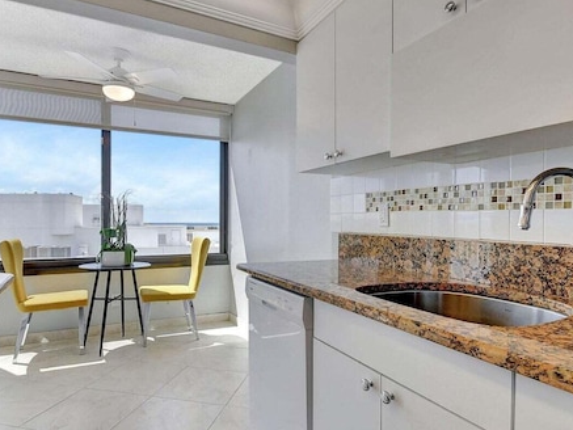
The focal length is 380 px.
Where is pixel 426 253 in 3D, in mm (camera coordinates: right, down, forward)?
(605, 168, 1694)

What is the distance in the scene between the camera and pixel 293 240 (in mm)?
2965

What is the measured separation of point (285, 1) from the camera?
2.16m

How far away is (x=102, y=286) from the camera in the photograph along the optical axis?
3.69 metres

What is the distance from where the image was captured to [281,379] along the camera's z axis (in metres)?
1.55

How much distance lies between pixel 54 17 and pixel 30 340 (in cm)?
270

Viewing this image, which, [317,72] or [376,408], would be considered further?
[317,72]

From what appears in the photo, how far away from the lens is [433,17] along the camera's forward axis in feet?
4.32

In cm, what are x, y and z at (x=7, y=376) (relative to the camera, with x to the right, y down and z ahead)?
(-198, 115, 261)

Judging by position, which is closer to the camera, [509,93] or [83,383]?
[509,93]

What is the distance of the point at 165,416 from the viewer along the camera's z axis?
84.3 inches

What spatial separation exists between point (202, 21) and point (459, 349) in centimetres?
193

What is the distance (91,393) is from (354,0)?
2690 millimetres

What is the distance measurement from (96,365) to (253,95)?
2727 mm

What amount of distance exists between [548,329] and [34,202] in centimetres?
399

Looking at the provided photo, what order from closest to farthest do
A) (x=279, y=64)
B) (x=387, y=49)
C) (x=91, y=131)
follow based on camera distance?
(x=387, y=49) < (x=279, y=64) < (x=91, y=131)

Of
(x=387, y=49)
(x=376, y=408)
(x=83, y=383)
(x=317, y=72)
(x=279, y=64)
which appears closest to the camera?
(x=376, y=408)

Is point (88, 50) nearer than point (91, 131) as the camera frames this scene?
Yes

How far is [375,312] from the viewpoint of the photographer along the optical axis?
40.2 inches

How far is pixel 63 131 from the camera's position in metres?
3.60

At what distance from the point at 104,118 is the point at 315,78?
8.33 feet

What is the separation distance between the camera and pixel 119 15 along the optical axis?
5.95 ft

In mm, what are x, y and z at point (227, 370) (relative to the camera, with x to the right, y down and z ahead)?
(-445, 1156, 2822)
